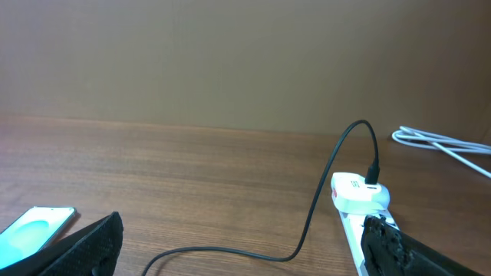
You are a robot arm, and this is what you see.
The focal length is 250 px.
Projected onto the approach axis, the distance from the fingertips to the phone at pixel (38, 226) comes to 17.0 centimetres.
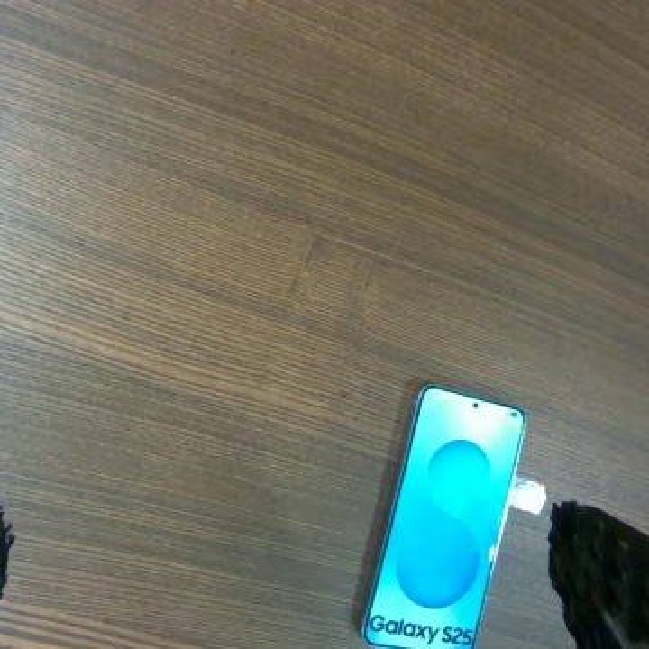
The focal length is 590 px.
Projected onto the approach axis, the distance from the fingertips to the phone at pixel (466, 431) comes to 20.1 centimetres.
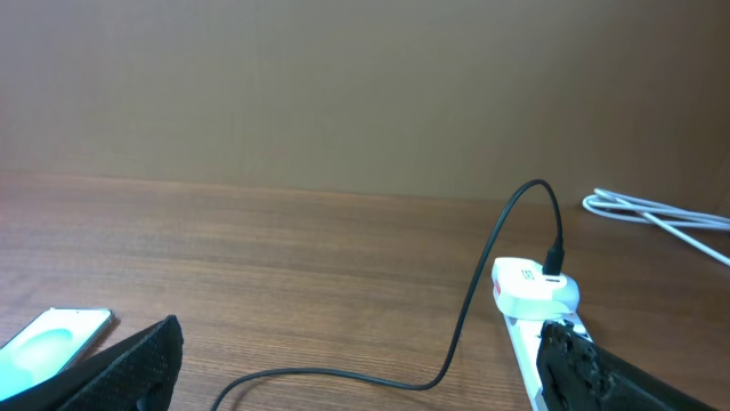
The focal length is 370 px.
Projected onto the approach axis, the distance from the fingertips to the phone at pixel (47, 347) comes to 15.9 centimetres.
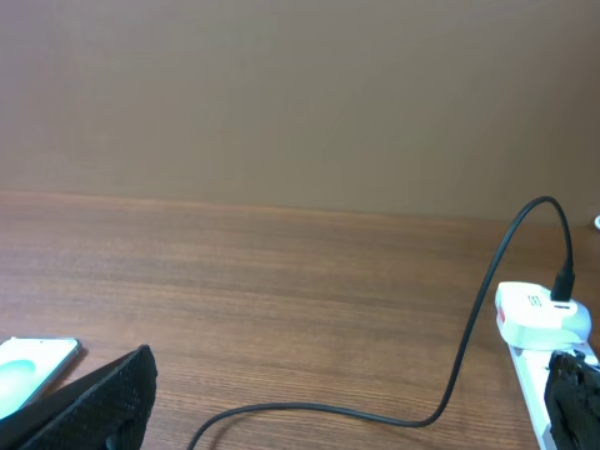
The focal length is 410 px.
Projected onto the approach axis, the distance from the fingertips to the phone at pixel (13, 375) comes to 16.5 centimetres.
